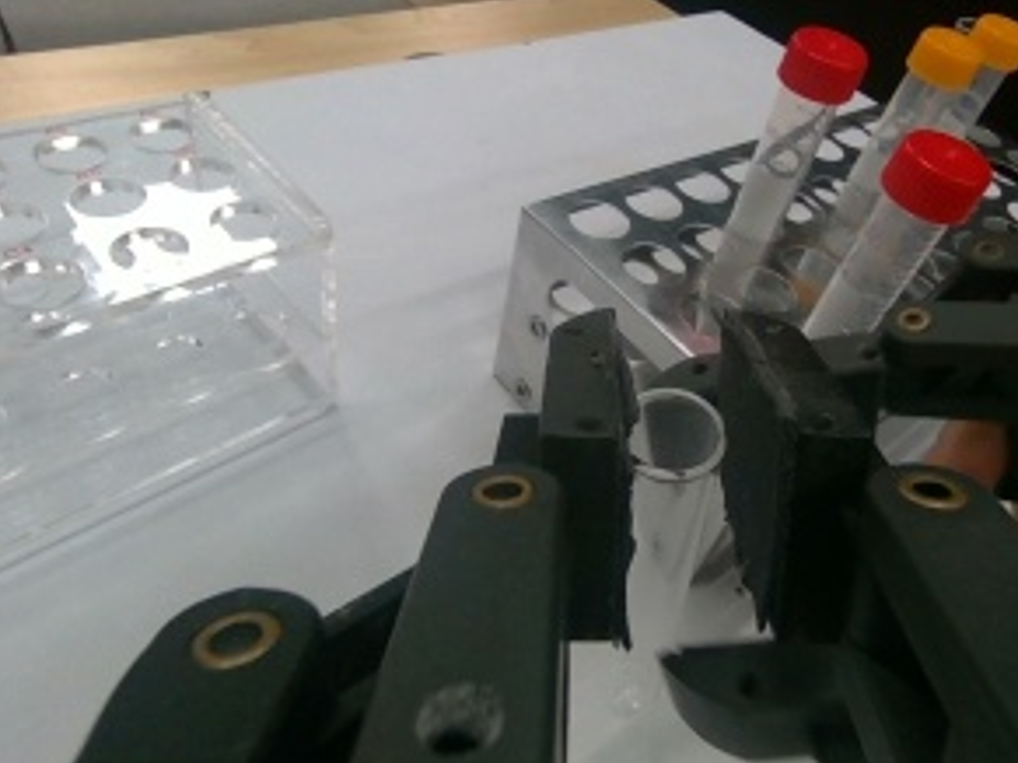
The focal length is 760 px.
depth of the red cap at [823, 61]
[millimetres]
Approximately 192 mm.
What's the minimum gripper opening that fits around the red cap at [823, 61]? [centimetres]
Approximately 2.1 cm.
